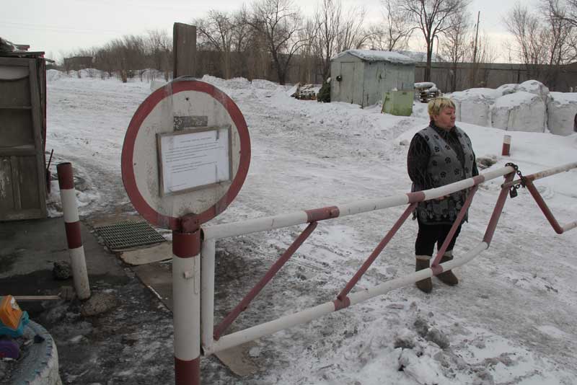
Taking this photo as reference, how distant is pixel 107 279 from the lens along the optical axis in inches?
159

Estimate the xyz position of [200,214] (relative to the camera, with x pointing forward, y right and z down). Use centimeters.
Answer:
(204, -38, 10)

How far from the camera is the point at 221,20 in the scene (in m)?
39.9

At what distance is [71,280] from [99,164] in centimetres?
497

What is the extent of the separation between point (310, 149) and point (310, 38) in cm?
2586

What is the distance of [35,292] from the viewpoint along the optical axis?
12.4ft

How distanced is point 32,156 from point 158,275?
250 cm

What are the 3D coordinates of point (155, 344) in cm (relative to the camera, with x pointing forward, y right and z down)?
(306, -88, 101)

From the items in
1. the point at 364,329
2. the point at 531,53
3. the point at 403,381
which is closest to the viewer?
the point at 403,381

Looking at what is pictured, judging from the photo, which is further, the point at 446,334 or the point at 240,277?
the point at 240,277

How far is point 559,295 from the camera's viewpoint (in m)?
4.00

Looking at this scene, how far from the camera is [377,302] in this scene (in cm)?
359

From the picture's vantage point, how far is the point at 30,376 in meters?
2.16

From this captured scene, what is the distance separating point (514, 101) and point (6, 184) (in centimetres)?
1405

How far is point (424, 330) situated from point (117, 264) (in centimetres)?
283

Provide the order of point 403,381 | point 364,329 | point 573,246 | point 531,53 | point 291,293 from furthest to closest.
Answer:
point 531,53 > point 573,246 > point 291,293 > point 364,329 > point 403,381

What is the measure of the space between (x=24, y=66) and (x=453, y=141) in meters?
4.69

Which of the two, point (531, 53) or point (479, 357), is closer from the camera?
point (479, 357)

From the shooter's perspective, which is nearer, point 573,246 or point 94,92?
point 573,246

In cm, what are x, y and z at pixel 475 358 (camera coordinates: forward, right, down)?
(288, 116, 103)

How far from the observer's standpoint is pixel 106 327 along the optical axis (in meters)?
3.28

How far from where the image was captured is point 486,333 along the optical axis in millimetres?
3209

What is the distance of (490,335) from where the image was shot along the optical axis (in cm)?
317
